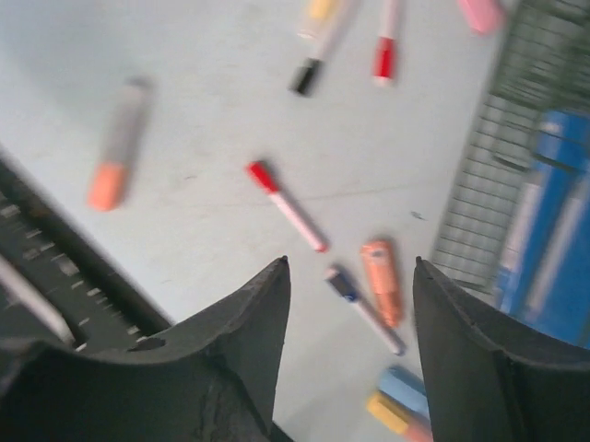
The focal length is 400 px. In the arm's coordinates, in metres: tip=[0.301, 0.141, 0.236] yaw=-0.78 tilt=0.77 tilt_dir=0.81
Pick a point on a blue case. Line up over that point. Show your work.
Blue case: at (560, 158)
Spot straight below the gripper: (357, 209)
Error right in the picture ≈ 0.129 m
Error up in the picture ≈ 0.045 m
Picture right, in the arm's axes = (cos(yaw), sin(yaw)) = (cos(-0.78), sin(-0.78)) = (0.711, -0.703)
Picture up, in the arm's axes = (-sin(yaw), cos(yaw)) = (0.703, 0.711)
Move = error right × picture right + error up × picture up = 0.129 × (0.711, -0.703) + 0.045 × (0.703, 0.711) = (0.123, -0.059) m
Target = tip + move = (0.301, 0.141) + (0.123, -0.059) = (0.424, 0.082) m
Length of the move = √(0.123² + (-0.059)²) = 0.136 m
Lined up before moving (within 0.02 m)? 0.136 ≥ 0.02, so no
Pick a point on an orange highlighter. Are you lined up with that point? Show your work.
Orange highlighter: at (377, 250)
Spot straight below the gripper: (357, 209)
Error right in the picture ≈ 0.020 m
Error up in the picture ≈ -0.037 m
Picture right, in the arm's axes = (cos(yaw), sin(yaw)) = (cos(-0.78), sin(-0.78)) = (0.711, -0.703)
Picture up, in the arm's axes = (-sin(yaw), cos(yaw)) = (0.703, 0.711)
Move = error right × picture right + error up × picture up = 0.020 × (0.711, -0.703) + (-0.037) × (0.703, 0.711) = (-0.012, -0.040) m
Target = tip + move = (0.301, 0.141) + (-0.012, -0.040) = (0.289, 0.101) m
Length of the move = √((-0.012)² + (-0.040)²) = 0.042 m
Lined up (within 0.02 m)? 0.042 ≥ 0.02, so no
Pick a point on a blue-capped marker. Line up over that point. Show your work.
Blue-capped marker: at (336, 280)
Spot straight below the gripper: (357, 209)
Error right in the picture ≈ -0.018 m
Error up in the picture ≈ -0.066 m
Picture right, in the arm's axes = (cos(yaw), sin(yaw)) = (cos(-0.78), sin(-0.78)) = (0.711, -0.703)
Picture up, in the arm's axes = (-sin(yaw), cos(yaw)) = (0.703, 0.711)
Move = error right × picture right + error up × picture up = -0.018 × (0.711, -0.703) + (-0.066) × (0.703, 0.711) = (-0.059, -0.034) m
Target = tip + move = (0.301, 0.141) + (-0.059, -0.034) = (0.242, 0.107) m
Length of the move = √((-0.059)² + (-0.034)²) = 0.068 m
Lined up before moving (within 0.02 m)? 0.068 ≥ 0.02, so no
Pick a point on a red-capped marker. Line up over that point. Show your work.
Red-capped marker: at (255, 168)
Spot straight below the gripper: (357, 209)
Error right in the picture ≈ -0.092 m
Error up in the picture ≈ 0.039 m
Picture right, in the arm's axes = (cos(yaw), sin(yaw)) = (cos(-0.78), sin(-0.78)) = (0.711, -0.703)
Picture up, in the arm's axes = (-sin(yaw), cos(yaw)) = (0.703, 0.711)
Move = error right × picture right + error up × picture up = -0.092 × (0.711, -0.703) + 0.039 × (0.703, 0.711) = (-0.038, 0.092) m
Target = tip + move = (0.301, 0.141) + (-0.038, 0.092) = (0.263, 0.233) m
Length of the move = √((-0.038)² + 0.092²) = 0.100 m
Lined up before moving (within 0.02 m)? 0.100 ≥ 0.02, so no
